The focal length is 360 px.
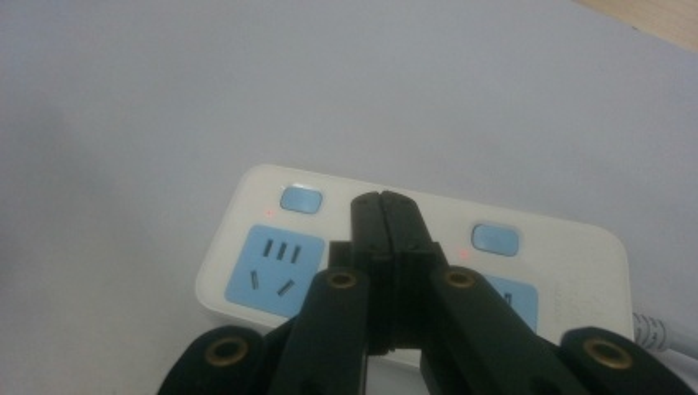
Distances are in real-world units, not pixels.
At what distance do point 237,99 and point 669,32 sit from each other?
11.54 inches

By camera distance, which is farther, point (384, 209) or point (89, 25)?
point (89, 25)

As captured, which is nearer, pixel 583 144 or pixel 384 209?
pixel 384 209

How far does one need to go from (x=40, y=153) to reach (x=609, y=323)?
31.2 cm

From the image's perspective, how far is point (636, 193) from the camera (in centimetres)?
18.3

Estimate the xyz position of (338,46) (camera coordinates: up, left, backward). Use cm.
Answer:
(10.5, 0.7, -24.9)

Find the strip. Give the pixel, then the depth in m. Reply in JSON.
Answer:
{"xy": [247, 216], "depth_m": 0.160}

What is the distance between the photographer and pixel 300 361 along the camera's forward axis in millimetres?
51

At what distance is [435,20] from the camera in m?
0.255

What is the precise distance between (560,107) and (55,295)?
29.5 cm

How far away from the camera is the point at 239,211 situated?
16.1 cm

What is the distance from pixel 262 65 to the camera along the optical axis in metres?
0.246

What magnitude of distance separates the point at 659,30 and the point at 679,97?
6.8 cm

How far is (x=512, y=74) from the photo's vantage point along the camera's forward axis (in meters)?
0.226

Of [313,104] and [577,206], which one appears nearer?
[577,206]

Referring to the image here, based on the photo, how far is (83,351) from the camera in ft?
0.545

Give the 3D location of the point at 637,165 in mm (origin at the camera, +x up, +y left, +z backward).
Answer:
(17, -155, -190)

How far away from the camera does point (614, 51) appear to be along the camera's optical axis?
230 millimetres
